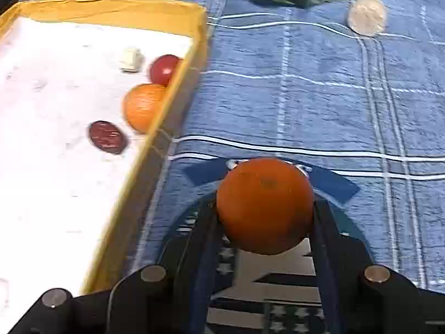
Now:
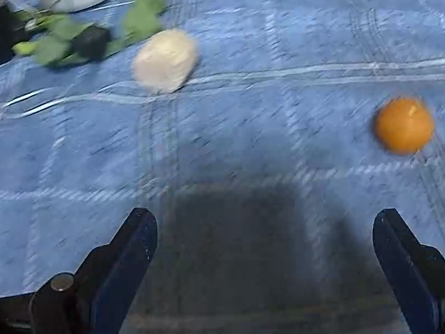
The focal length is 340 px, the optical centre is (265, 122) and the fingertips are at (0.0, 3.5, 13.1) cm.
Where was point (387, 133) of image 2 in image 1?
out of view
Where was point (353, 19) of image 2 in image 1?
out of view
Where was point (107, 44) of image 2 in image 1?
out of view
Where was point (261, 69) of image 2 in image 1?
[423, 38]
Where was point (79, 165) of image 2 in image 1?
[314, 64]
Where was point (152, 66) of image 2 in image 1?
[362, 16]
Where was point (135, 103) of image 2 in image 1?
[348, 36]
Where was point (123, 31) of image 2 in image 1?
out of view
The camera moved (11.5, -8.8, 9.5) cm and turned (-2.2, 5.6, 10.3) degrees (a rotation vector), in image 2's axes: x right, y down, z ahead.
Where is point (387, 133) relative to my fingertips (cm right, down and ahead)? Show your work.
In image 1: out of view, so can't triangulate
Depth ≈ 17.5 cm
Right of the camera ≈ 6.6 cm
Down from the camera ≈ 0.6 cm
Offset = (right, down, depth) − fingertips = (6.6, 0.6, 17.5) − (0.0, 3.5, 13.1) = (6.6, -2.9, 4.4) cm
Would closing now pinch that exact spot? no
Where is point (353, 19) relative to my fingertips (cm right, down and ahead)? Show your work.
In image 1: out of view, so can't triangulate
Depth ≈ 26.8 cm
Right of the camera ≈ 7.3 cm
Down from the camera ≈ -8.6 cm
Offset = (right, down, depth) − fingertips = (7.3, -8.6, 26.8) − (0.0, 3.5, 13.1) = (7.3, -12.1, 13.7) cm
Would closing now pinch that exact spot? no
